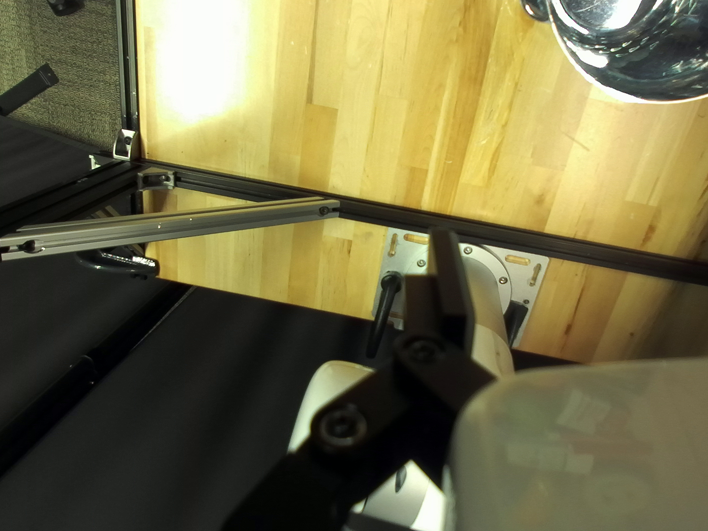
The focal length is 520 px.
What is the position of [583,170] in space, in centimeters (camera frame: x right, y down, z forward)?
(24.2, -10.0, 53.7)

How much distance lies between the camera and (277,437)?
0.753 m

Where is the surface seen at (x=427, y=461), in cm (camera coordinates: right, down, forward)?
(1.5, 4.0, 10.7)

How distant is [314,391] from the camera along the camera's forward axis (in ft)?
1.165

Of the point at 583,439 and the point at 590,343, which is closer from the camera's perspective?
the point at 583,439

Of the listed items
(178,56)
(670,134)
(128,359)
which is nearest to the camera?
(670,134)

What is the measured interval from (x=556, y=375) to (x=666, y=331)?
2.064ft

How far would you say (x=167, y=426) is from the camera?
2.471 ft

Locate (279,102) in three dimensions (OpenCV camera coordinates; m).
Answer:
(-0.079, -0.174, 0.559)

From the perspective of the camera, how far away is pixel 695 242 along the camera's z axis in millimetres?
550

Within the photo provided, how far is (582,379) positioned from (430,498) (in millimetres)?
313

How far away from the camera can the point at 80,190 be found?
1.670 feet

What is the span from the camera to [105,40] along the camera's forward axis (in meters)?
1.494

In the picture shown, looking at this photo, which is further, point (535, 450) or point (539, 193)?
point (539, 193)

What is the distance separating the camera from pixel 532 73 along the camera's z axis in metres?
0.505

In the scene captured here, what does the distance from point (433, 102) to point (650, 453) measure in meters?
0.509

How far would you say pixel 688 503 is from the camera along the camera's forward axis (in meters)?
0.058

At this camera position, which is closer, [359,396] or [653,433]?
[653,433]

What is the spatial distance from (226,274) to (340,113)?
0.822 ft

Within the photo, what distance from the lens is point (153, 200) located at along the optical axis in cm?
63.3

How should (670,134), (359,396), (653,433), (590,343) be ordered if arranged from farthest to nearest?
1. (590,343)
2. (670,134)
3. (359,396)
4. (653,433)

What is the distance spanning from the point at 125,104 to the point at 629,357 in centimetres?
65.8

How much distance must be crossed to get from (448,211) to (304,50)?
228 mm
